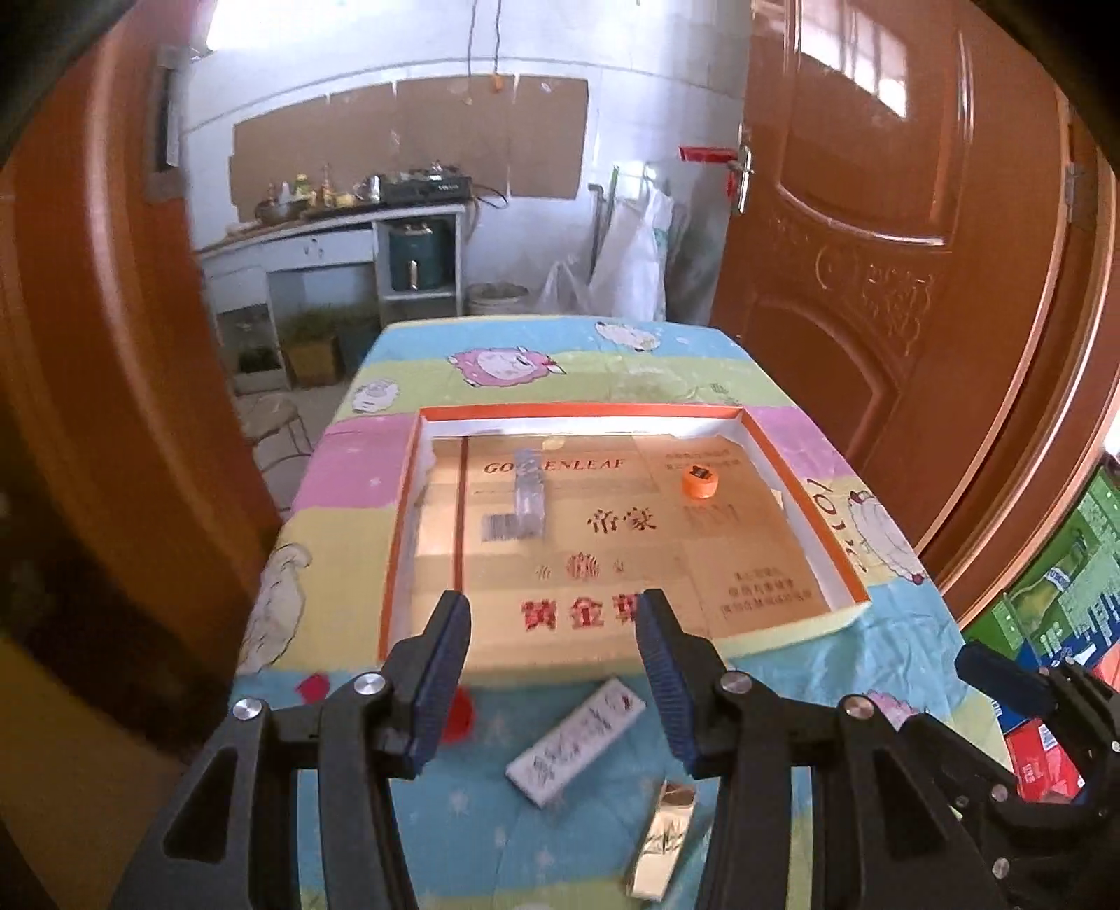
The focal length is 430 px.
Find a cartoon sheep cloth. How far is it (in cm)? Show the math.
Position in the image: (491, 367)
Edges: (459, 368), (559, 365)
Size in the image = √((559 − 459)² + (368 − 365)²) = 100 px
Physical size ≈ 11.5 cm
Distance from the camera = focal length × physical size ÷ size in the image = 430 × 11.5 ÷ 100 = 49.5 cm
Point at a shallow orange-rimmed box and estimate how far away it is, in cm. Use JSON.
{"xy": [550, 617], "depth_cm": 24.1}
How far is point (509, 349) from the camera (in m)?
0.514
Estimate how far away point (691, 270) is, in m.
1.459
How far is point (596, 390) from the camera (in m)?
0.442
